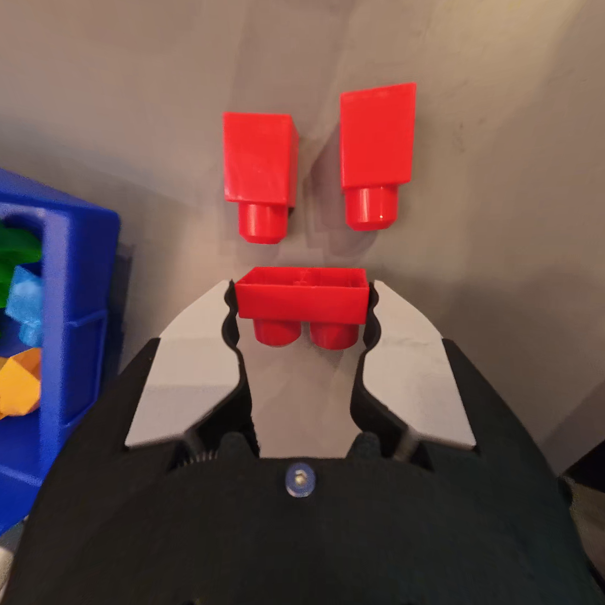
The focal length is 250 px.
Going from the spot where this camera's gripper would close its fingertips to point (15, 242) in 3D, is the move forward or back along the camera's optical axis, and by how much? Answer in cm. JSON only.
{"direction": "forward", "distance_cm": 1.9}

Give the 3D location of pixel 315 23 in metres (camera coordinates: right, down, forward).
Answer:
(0.006, -0.140, 0.127)

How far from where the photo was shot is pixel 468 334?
0.16 metres

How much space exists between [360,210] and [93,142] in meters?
0.17

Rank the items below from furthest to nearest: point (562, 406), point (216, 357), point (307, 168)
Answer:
point (562, 406) → point (307, 168) → point (216, 357)

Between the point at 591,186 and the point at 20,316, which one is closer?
the point at 591,186

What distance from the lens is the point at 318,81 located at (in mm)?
134

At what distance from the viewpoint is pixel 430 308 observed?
16.1 centimetres

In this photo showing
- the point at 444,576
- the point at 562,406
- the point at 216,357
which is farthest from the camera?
the point at 562,406

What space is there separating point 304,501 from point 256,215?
0.390 feet

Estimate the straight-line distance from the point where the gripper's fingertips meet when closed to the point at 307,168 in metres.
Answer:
0.07

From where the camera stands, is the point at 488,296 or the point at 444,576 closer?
the point at 444,576

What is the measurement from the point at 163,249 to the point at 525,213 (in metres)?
0.22

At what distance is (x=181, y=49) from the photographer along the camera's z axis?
0.449 ft

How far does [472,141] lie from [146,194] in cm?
19.1

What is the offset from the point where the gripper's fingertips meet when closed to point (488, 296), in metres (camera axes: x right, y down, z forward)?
(0.114, 0.007, 0.012)

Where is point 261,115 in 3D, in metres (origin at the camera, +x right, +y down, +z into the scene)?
(-0.019, -0.084, 0.114)

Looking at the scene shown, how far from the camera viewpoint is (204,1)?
0.13 metres

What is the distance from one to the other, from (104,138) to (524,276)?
0.871ft

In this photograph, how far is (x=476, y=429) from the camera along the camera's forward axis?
6.1cm

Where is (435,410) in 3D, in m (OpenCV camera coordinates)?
(0.034, 0.028, 0.065)

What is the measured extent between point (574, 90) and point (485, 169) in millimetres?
47

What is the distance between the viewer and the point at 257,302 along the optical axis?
122mm

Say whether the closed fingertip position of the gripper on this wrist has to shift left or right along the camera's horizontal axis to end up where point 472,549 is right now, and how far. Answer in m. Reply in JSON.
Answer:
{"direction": "right", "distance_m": 0.028}

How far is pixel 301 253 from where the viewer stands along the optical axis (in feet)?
0.53

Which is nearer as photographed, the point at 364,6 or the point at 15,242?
the point at 364,6

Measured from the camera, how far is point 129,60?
14.1 cm
